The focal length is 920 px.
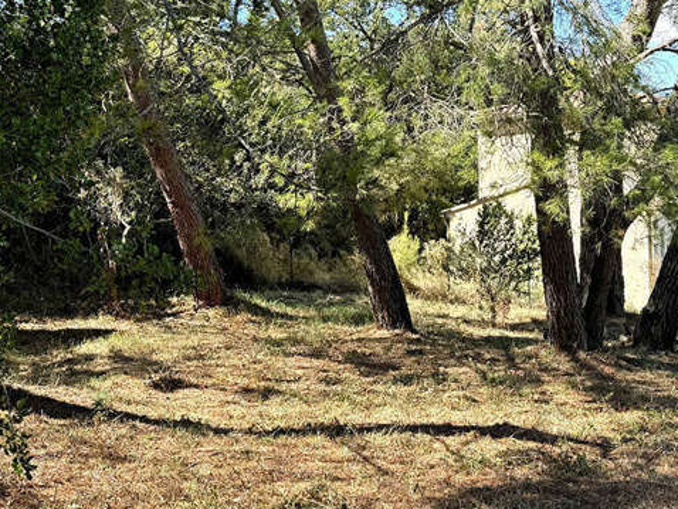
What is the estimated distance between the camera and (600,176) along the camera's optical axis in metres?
7.65

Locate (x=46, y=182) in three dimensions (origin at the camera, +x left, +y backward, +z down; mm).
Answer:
(1243, -3791, -306)

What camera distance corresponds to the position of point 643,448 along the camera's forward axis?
7193mm

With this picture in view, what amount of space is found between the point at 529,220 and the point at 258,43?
5.25m

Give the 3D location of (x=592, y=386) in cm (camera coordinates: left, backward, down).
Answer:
(-247, -924, 130)

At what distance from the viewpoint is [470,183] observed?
9240 millimetres

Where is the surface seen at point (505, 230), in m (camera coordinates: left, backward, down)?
(-2.69, -15.23, -0.39)

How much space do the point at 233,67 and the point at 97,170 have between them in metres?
2.52

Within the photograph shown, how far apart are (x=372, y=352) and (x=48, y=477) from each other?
17.1 ft

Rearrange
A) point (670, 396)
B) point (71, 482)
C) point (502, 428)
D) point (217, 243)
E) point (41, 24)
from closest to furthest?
point (41, 24) < point (71, 482) < point (502, 428) < point (670, 396) < point (217, 243)

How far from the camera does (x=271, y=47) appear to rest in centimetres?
892

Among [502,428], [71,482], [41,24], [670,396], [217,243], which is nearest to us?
[41,24]

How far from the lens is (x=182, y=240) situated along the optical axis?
1260cm

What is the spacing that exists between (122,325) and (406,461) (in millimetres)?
6849

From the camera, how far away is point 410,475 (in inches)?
249

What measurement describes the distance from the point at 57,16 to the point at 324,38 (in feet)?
17.5

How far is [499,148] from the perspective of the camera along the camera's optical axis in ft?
29.2

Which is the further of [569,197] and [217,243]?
[217,243]

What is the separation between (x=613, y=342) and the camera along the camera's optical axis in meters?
11.6

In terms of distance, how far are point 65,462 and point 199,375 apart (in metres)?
3.39

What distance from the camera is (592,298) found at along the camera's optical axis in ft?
35.9

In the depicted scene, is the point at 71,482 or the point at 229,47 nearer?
the point at 71,482

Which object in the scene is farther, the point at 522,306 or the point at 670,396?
the point at 522,306
